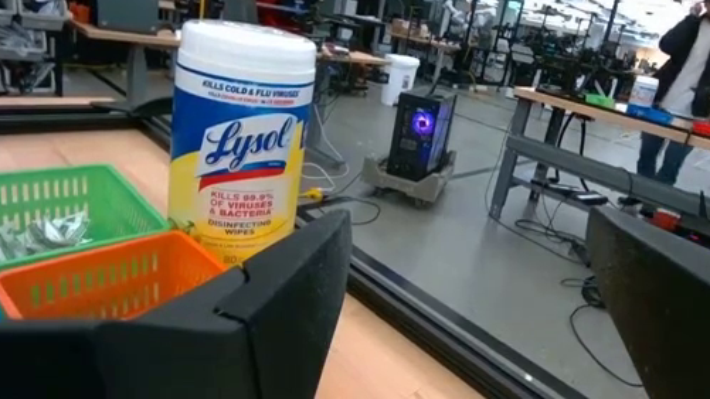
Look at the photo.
Gripper needs to go left or right to reach the orange bin at (106, 283)?
left
gripper pushed 41 cm where it points... still short of the orange bin at (106, 283)?
no
tell me up or down in the wrist image to point at the orange bin at (106, 283)
down
